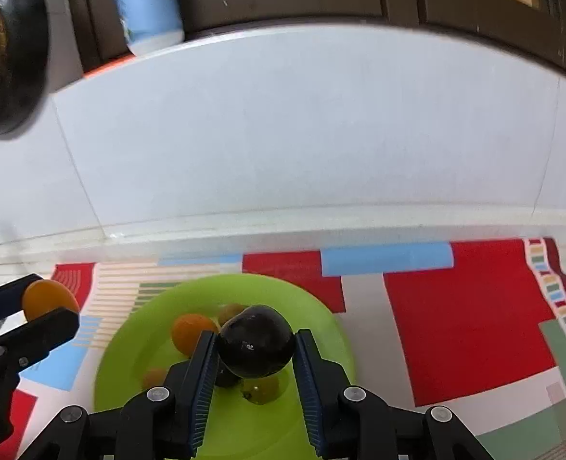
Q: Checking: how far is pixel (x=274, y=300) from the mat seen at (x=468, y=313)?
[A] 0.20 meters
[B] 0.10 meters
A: [A] 0.20 meters
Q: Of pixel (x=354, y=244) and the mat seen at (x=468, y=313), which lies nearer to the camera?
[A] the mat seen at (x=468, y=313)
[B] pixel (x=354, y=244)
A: [A] the mat seen at (x=468, y=313)
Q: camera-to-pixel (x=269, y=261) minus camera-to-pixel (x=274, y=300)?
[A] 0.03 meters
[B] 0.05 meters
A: [B] 0.05 meters
